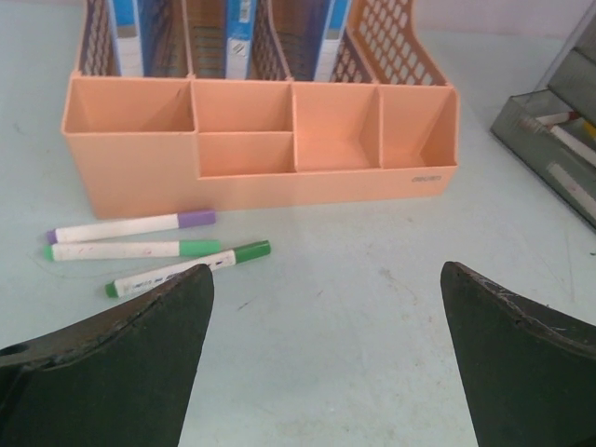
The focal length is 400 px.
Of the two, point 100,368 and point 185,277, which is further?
point 185,277

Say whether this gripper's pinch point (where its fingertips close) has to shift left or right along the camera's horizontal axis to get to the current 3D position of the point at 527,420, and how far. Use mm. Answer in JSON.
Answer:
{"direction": "right", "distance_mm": 39}

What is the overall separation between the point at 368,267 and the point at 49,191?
27.1cm

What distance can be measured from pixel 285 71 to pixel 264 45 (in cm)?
8.2

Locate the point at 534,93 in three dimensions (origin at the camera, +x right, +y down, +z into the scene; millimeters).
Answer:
(299, -165, 483)

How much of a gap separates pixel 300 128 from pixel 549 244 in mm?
280

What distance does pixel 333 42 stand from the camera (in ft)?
1.125

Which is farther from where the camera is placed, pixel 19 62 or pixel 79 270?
pixel 19 62

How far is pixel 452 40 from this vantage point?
63.7cm

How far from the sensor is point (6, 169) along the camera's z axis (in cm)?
34.9

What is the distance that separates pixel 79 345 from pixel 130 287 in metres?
0.230

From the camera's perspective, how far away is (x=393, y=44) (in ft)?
1.551

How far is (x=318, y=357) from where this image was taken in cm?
28.7

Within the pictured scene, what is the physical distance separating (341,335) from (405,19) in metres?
0.358

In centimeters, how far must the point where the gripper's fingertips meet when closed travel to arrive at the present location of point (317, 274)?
18.3

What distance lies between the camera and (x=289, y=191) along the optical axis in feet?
1.162

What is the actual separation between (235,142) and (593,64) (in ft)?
1.334

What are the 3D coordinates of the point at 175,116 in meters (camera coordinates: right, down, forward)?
(-0.098, -0.086, 0.332)

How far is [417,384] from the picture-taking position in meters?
0.285

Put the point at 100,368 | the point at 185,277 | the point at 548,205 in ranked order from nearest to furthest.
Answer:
the point at 100,368 < the point at 185,277 < the point at 548,205

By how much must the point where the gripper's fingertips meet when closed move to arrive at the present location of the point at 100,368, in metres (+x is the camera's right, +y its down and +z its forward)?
(-0.049, 0.010, -0.068)

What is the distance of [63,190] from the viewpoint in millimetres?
345

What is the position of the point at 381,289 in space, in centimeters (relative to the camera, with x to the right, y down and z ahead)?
(7.0, 5.5, 33.0)

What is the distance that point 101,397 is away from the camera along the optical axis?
8.1 cm

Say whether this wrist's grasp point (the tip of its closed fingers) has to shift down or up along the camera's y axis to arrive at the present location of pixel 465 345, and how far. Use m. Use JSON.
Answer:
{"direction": "down", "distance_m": 0.020}

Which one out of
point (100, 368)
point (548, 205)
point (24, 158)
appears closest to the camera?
point (100, 368)

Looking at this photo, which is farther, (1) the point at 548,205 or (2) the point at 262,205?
(1) the point at 548,205
